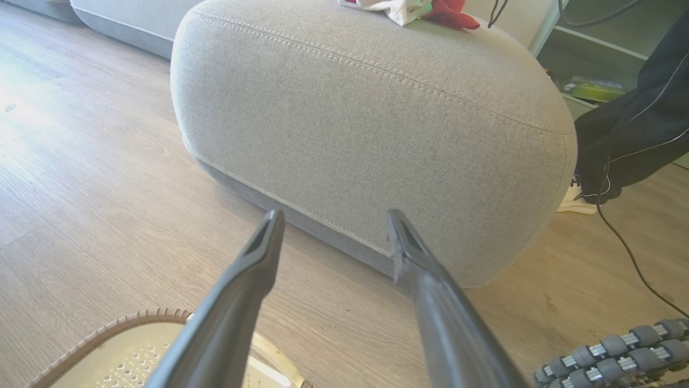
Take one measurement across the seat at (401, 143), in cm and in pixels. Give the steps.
Actual span ≈ 54.0 cm
Endpoints: (174, 106), (572, 172)
Span in pixels = √((572 - 174)² + (172 - 106)²) = 403 px
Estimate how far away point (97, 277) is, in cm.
37.8
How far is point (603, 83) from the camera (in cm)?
124.3
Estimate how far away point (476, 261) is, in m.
0.32
